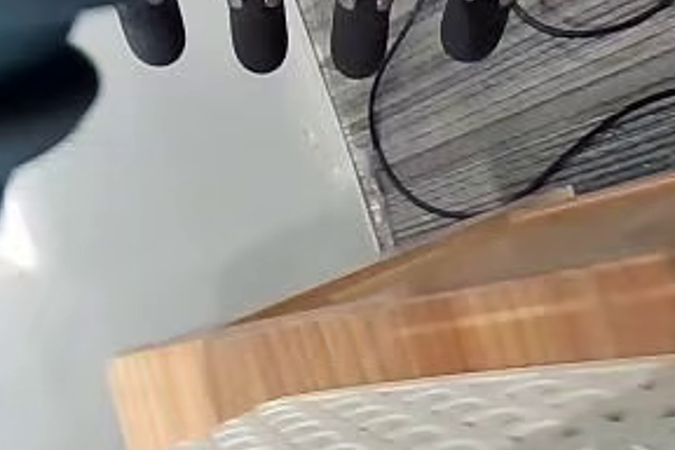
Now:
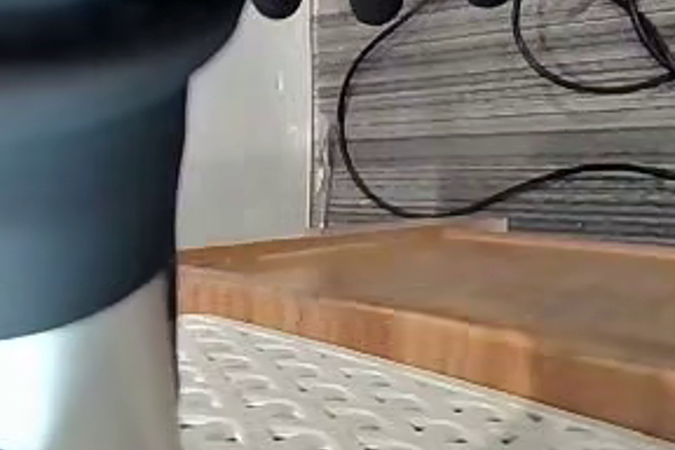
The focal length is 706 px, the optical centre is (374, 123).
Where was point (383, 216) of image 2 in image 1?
[448, 224]
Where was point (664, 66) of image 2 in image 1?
out of view
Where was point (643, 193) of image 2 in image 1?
out of view
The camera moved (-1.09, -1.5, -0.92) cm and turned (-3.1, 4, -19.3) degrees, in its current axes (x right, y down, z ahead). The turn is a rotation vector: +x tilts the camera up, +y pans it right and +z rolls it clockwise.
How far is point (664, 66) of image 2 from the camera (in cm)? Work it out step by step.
Match in image 1: out of view, so can't triangulate
Depth by eye ≈ 50.5 cm
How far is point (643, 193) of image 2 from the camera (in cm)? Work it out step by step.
Match in image 1: out of view, so can't triangulate
Depth by eye ≈ 52.1 cm
